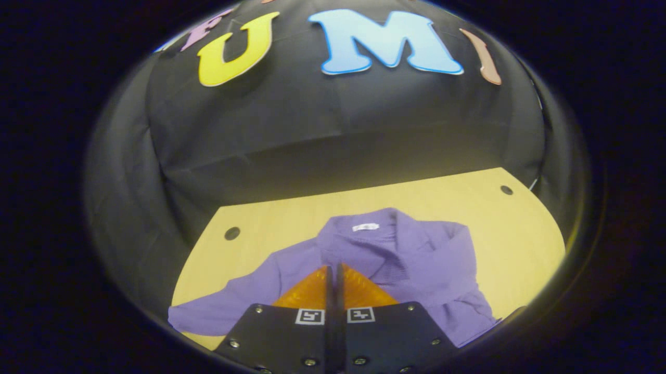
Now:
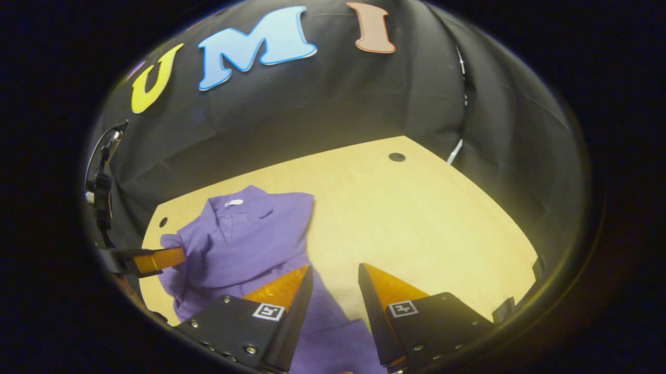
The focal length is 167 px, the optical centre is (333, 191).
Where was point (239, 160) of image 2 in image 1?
[359, 171]
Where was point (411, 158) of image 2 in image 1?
[516, 192]
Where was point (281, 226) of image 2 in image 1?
[453, 261]
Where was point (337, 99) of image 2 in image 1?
[468, 124]
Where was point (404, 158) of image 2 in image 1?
[511, 191]
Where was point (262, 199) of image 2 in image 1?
[413, 226]
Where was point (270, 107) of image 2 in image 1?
[412, 117]
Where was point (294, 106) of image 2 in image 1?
[434, 123]
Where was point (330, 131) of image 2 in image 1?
[456, 155]
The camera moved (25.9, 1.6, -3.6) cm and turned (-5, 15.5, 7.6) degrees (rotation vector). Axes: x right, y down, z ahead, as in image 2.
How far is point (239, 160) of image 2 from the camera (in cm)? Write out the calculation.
Match in image 1: (359, 171)
Lens distortion: too large to triangulate
Estimated depth ~ 49.9 cm
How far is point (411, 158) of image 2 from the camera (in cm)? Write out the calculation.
Match in image 1: (516, 192)
Lens distortion: too large to triangulate
Estimated depth ~ 48.6 cm
